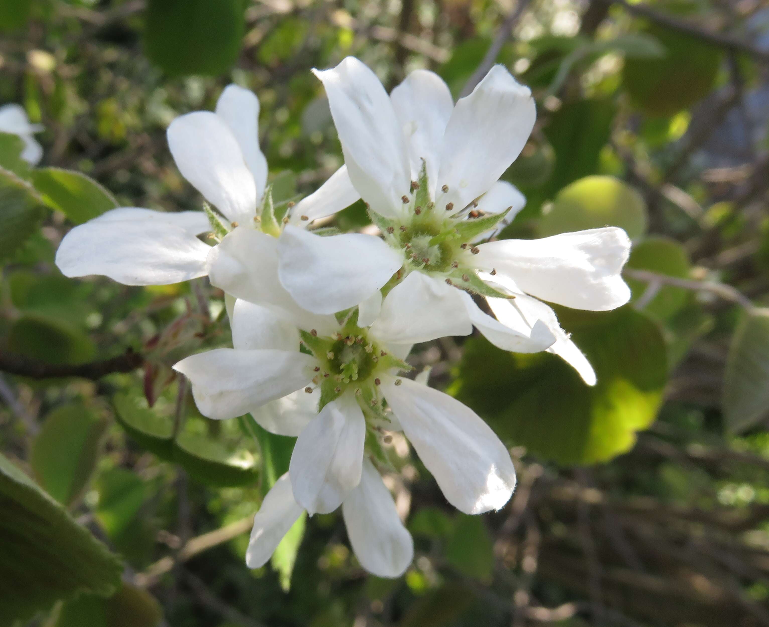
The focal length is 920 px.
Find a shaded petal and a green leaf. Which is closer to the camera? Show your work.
Shaded petal: pixel (368, 135), depth: about 8.8 cm
Green leaf: pixel (563, 395), depth: about 12.6 cm
Depths: 8.8 < 12.6
Closer: shaded petal
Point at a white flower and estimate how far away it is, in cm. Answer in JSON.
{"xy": [444, 208], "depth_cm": 9.7}
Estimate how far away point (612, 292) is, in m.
0.09
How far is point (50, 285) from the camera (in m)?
0.17
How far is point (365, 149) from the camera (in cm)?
8.7
